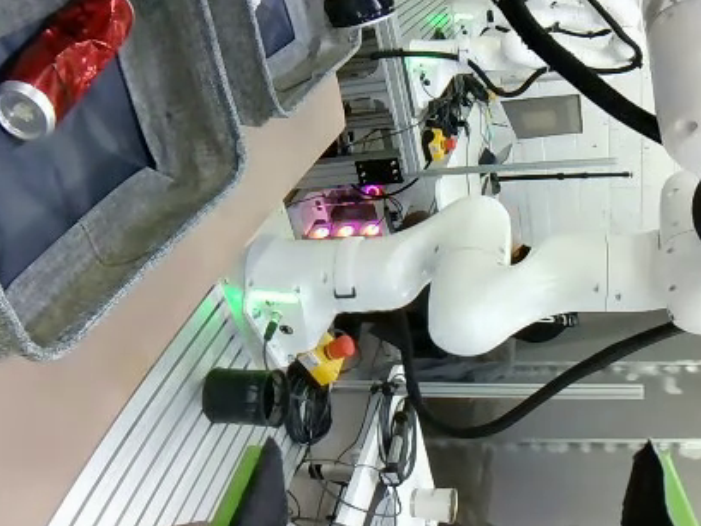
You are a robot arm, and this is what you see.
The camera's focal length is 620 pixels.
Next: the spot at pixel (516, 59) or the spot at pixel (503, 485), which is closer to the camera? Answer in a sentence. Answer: In this photo, of the spot at pixel (516, 59) and the spot at pixel (503, 485), the one closer to the camera is the spot at pixel (516, 59).
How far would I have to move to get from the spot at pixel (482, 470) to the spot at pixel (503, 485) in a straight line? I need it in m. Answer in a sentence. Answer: Taking depth into account, the spot at pixel (482, 470) and the spot at pixel (503, 485) are 0.15 m apart.
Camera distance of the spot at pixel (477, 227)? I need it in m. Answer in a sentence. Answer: The spot at pixel (477, 227) lies at roughly 0.86 m from the camera.
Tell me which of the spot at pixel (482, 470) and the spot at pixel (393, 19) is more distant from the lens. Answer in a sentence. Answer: From the camera's viewpoint, the farther of the spot at pixel (482, 470) and the spot at pixel (393, 19) is the spot at pixel (482, 470).
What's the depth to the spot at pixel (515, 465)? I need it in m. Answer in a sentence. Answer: The z-distance from the camera to the spot at pixel (515, 465) is 3.12 m.
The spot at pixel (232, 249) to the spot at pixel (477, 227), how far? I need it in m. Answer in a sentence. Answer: The Euclidean distance from the spot at pixel (232, 249) to the spot at pixel (477, 227) measures 0.36 m.
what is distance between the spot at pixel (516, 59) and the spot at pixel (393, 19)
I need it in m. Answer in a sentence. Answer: Going straight from the spot at pixel (516, 59) to the spot at pixel (393, 19) covers 0.38 m.
